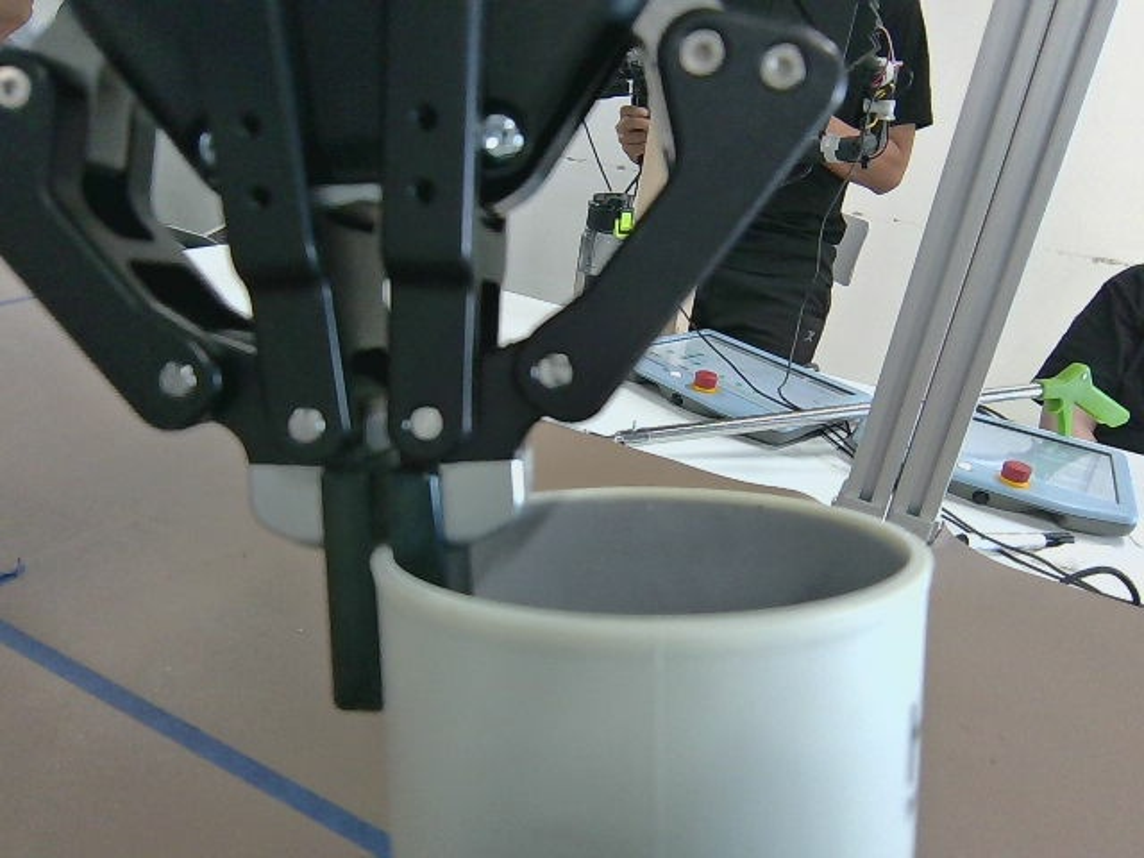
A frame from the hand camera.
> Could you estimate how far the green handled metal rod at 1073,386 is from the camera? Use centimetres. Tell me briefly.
About 104.6 centimetres.
